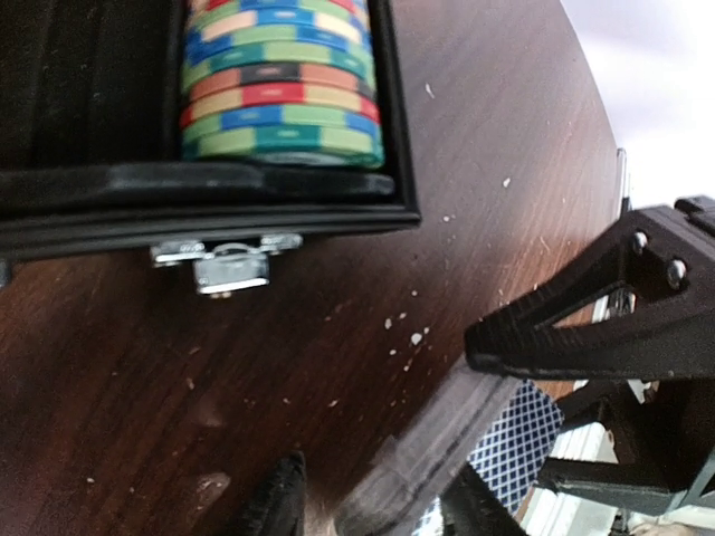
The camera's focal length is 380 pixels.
**Is the distance from the camera to the point at (114, 503) greater than the distance to the point at (522, 241)? (Y/N)**
N

**Which is nearer to us in this shot, the point at (521, 37) or the point at (140, 347)?**
the point at (140, 347)

**Which is further off, the point at (494, 284) or the point at (607, 468)?**
the point at (494, 284)

**Give the 3D distance separating the point at (607, 468) and the point at (140, 347).**
14.8 cm

**Would the point at (616, 491) be more than 7 cm from the camera in this shot? (Y/N)**
Y

